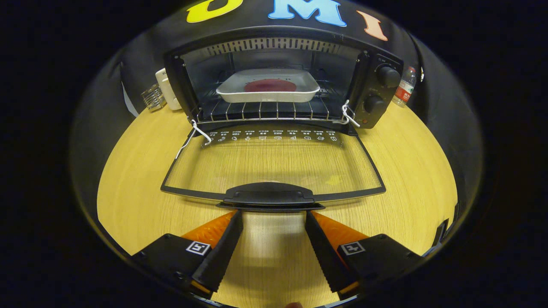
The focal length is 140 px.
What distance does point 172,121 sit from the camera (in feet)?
0.88

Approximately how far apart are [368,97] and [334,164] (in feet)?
0.43

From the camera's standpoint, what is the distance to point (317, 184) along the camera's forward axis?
0.589 feet

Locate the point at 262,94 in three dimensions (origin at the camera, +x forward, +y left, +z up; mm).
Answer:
(164, 20, 97)

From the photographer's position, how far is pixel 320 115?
182 millimetres

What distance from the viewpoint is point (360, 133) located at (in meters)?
0.23

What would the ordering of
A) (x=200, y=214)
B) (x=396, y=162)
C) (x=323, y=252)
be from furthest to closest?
(x=396, y=162)
(x=200, y=214)
(x=323, y=252)

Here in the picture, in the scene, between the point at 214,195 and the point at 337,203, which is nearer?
the point at 214,195

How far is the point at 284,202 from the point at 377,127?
272 millimetres

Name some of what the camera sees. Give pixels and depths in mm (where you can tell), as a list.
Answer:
- tray [269,87]
- lowered door [274,164]: 198 mm

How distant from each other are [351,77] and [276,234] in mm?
260

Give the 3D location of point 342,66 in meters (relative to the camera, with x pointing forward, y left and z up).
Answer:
(0.162, -0.107, 0.177)

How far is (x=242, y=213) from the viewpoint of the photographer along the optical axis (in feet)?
0.52

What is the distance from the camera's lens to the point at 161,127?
262 millimetres

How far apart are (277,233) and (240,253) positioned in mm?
55

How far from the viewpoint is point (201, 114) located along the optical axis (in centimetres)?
19.5

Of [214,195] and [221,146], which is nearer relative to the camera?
[214,195]

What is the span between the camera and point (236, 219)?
0.414ft
